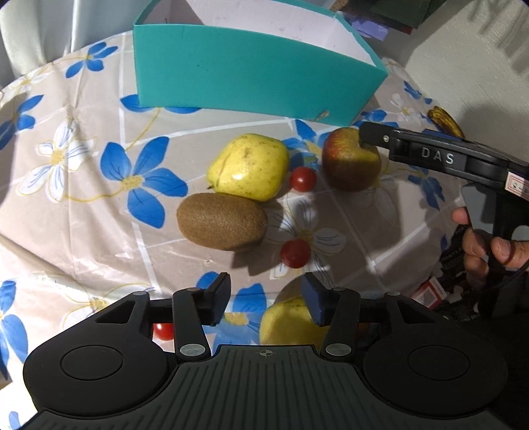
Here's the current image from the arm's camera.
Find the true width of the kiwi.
Something like 4.2 cm.

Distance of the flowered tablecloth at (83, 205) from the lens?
It's roughly 18.5 cm from the lens.

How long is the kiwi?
Around 7.0 cm, longest side.

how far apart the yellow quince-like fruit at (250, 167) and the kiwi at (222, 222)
Roughly 4.8 cm.

